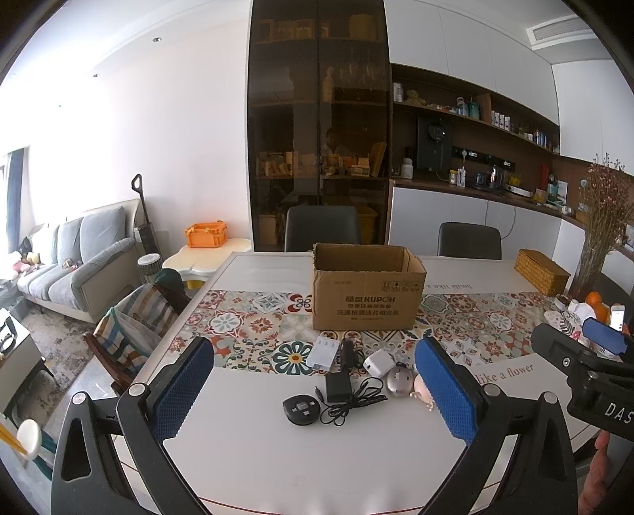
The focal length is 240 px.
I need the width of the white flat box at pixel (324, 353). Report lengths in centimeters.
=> 4.9
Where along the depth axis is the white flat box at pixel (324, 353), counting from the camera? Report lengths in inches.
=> 17.7
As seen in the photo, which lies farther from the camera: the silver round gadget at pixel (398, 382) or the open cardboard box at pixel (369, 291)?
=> open cardboard box
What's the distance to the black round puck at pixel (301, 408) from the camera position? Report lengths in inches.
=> 12.8
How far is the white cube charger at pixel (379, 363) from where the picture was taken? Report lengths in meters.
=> 0.400
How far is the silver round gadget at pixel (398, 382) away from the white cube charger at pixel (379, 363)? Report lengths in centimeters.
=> 5.4
